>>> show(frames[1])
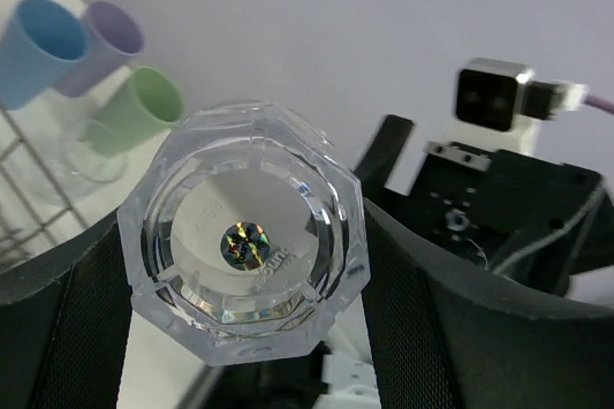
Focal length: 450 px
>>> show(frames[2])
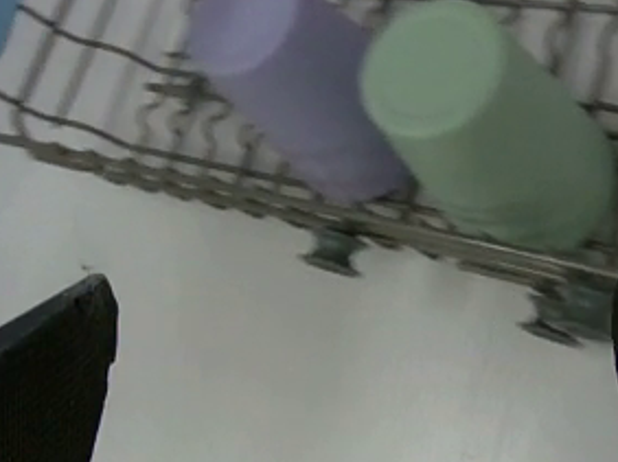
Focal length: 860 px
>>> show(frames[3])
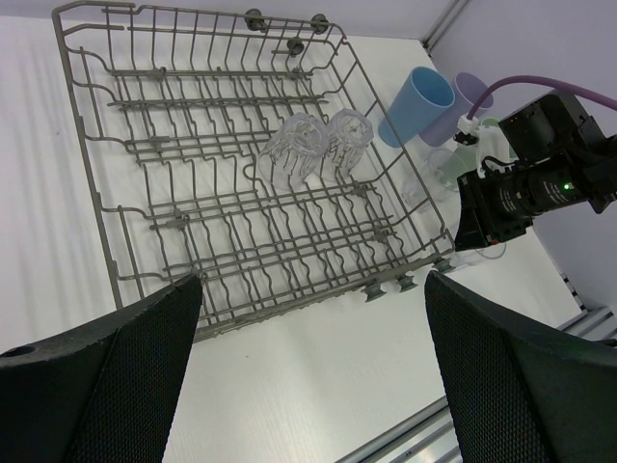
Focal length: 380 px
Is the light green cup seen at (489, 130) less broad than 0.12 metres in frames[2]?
Yes.

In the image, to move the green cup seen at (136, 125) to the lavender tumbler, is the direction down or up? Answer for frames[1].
Up.

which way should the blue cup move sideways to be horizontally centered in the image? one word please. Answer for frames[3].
Left.

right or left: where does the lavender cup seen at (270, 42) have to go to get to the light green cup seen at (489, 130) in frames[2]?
Right.

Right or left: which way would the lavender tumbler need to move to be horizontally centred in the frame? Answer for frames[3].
Left.

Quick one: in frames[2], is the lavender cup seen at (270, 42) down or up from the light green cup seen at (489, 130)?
Up.

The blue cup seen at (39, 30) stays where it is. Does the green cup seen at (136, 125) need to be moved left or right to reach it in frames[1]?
Left.

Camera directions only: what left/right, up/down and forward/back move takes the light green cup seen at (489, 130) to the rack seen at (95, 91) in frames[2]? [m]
Left by 0.242 metres, up by 0.044 metres and forward by 0.300 metres.

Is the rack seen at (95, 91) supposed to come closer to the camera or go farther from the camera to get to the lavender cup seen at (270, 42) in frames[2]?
Closer.

